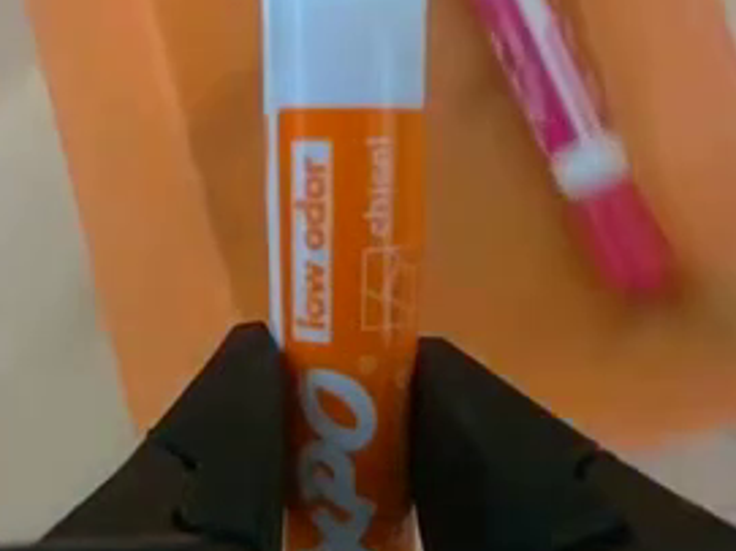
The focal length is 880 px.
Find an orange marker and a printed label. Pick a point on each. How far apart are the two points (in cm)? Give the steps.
Orange marker: pixel (346, 131), depth: about 9.2 cm
Printed label: pixel (340, 362), depth: about 9.3 cm
Difference in the image plane: about 2.4 cm
Depth difference = 9.3 - 9.2 = 0.1 cm
Total distance = sqrt(difference in the image plane^2 + depth difference^2) = sqrt(2.4^2 + 0.1^2) = 2.4 cm
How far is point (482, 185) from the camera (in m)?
0.23
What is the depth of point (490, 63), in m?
0.23
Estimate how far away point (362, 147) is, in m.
0.09
